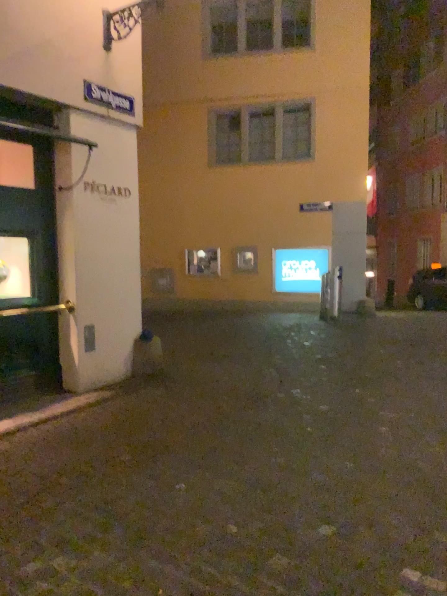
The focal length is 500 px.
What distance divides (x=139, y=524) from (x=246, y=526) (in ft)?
1.95

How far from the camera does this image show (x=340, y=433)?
13.1 feet

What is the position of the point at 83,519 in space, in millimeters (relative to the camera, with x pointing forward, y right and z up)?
(2834, -791, -1298)

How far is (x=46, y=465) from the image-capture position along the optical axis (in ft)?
11.6

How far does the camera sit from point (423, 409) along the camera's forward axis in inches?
177

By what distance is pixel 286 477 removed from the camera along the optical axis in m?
3.26

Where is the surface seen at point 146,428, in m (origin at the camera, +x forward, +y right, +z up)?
(4.26, -0.65, -1.17)

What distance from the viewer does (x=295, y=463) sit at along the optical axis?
3465 mm

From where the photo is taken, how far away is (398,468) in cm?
333

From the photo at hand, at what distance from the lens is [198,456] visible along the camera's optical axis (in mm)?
3648

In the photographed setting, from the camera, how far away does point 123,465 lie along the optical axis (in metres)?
3.52

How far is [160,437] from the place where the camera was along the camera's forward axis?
404cm

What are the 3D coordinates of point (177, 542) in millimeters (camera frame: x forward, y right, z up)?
(2551, -234, -1288)

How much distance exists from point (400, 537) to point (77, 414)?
305 centimetres
